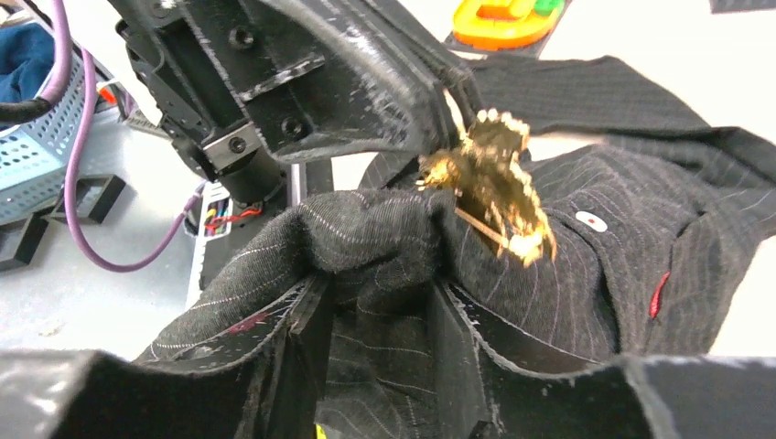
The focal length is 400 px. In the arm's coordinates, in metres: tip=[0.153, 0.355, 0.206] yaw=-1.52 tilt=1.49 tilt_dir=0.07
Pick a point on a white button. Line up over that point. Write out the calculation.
White button: at (586, 217)
Going straight down, the gripper lands at: (377, 276)
Gap right in the picture ≈ 0.108 m
Gap up in the picture ≈ 0.072 m
Picture right, in the arm's axes = (cos(yaw), sin(yaw)) = (cos(-1.52), sin(-1.52)) = (0.051, -0.999)
Picture up, in the arm's axes = (-sin(yaw), cos(yaw)) = (0.999, 0.051)
Move = gap right × picture right + gap up × picture up = 0.108 × (0.051, -0.999) + 0.072 × (0.999, 0.051) = (0.077, -0.104) m
Target = tip + move = (0.153, 0.355) + (0.077, -0.104) = (0.230, 0.251) m
Distance to move = √(0.077² + (-0.104)²) = 0.129 m
Lined up before moving (within 0.02 m)? 0.129 ≥ 0.02, so no
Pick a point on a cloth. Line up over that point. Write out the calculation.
Cloth: at (674, 182)
Going straight down, the gripper lands at: (377, 276)
Gap right in the picture ≈ 0.192 m
Gap up in the picture ≈ 0.122 m
Picture right, in the arm's axes = (cos(yaw), sin(yaw)) = (cos(-1.52), sin(-1.52)) = (0.051, -0.999)
Picture up, in the arm's axes = (-sin(yaw), cos(yaw)) = (0.999, 0.051)
Move = gap right × picture right + gap up × picture up = 0.192 × (0.051, -0.999) + 0.122 × (0.999, 0.051) = (0.132, -0.186) m
Target = tip + move = (0.153, 0.355) + (0.132, -0.186) = (0.285, 0.169) m
Distance to move = √(0.132² + (-0.186)²) = 0.228 m
Lined up before moving (within 0.02 m)? 0.228 ≥ 0.02, so no
